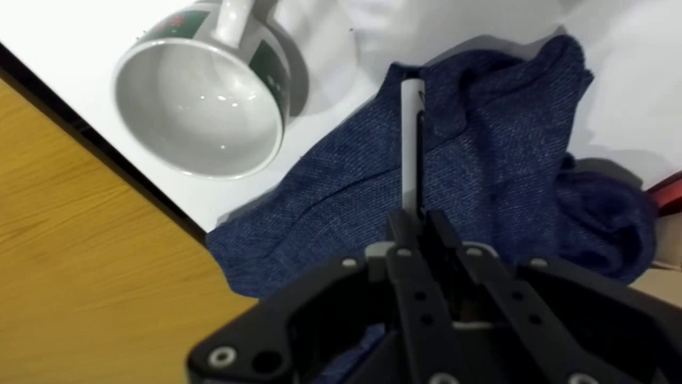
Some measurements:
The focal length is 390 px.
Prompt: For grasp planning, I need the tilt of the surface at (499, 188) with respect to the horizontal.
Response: 19°

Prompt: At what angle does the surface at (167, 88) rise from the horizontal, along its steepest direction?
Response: 64°

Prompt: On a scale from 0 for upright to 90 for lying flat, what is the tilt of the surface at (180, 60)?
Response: 42°

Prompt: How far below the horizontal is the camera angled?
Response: 43°

